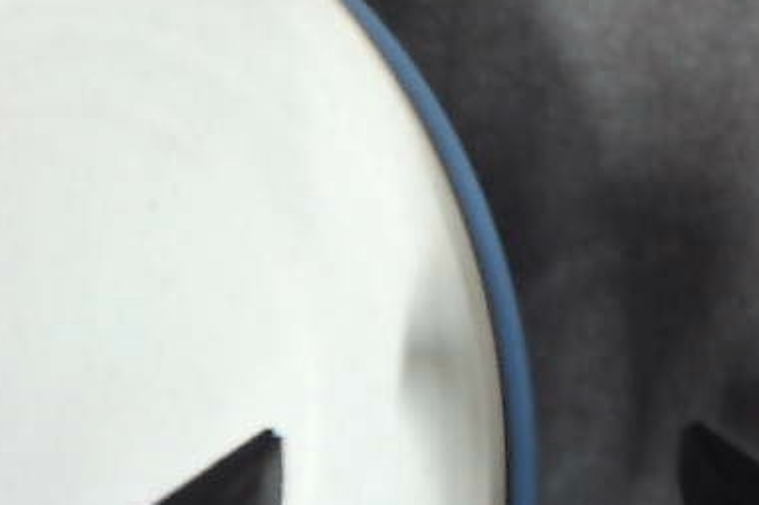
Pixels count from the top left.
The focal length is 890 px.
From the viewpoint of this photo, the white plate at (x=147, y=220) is 167 millimetres away.
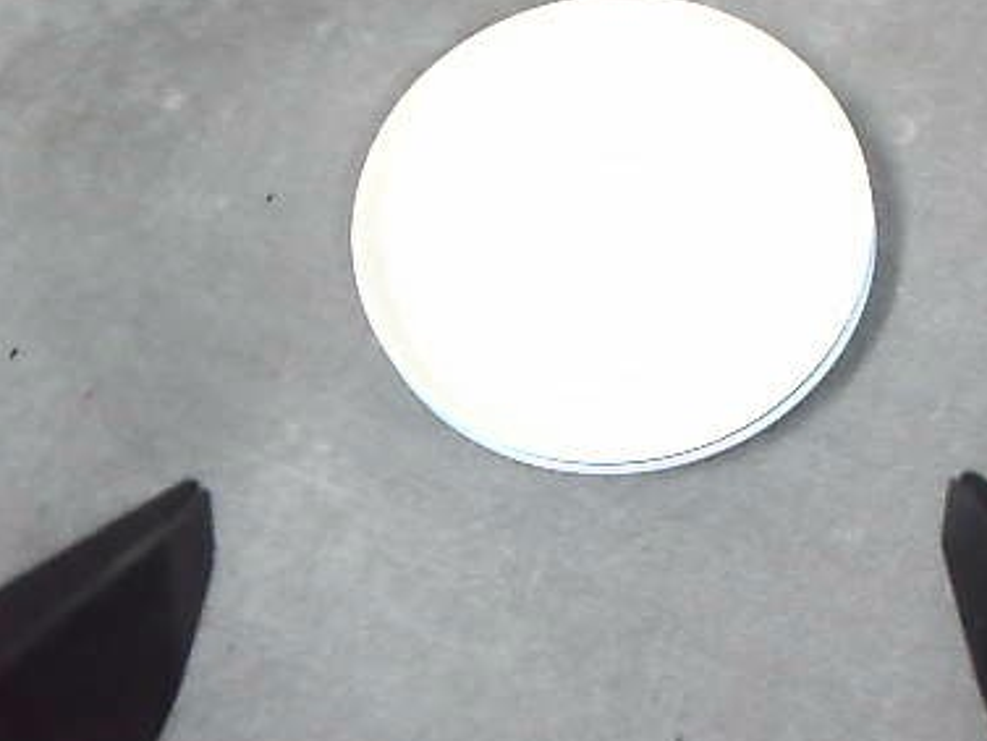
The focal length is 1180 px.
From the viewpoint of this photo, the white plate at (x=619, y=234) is 484 millimetres away.
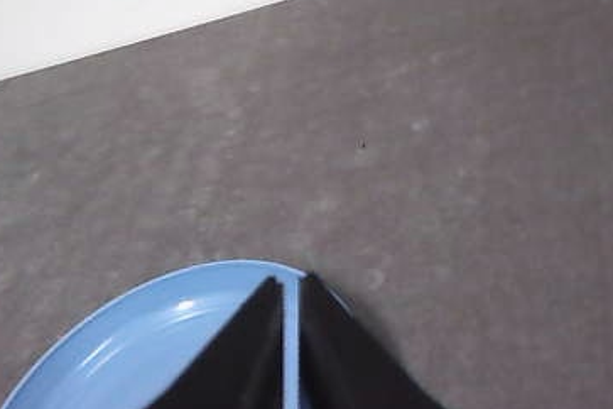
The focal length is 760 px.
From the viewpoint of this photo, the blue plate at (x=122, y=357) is 420 millimetres away.
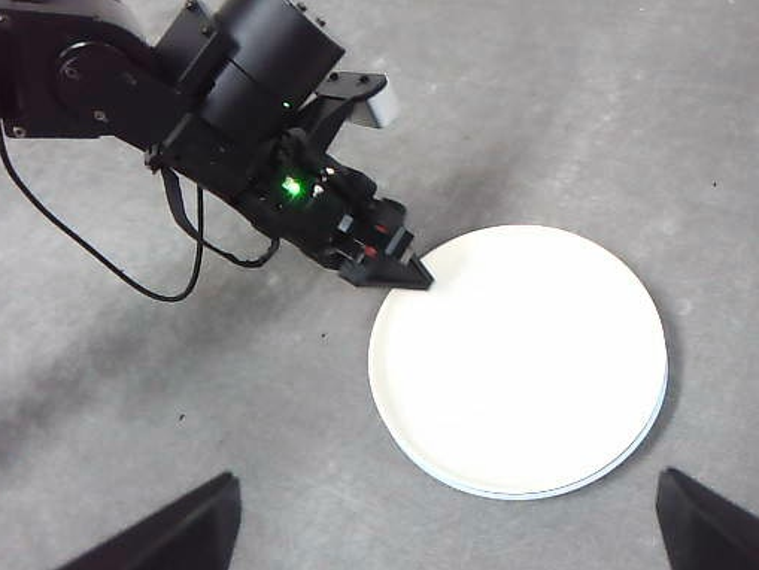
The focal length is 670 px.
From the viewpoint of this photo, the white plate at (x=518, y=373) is 480 millimetres away.
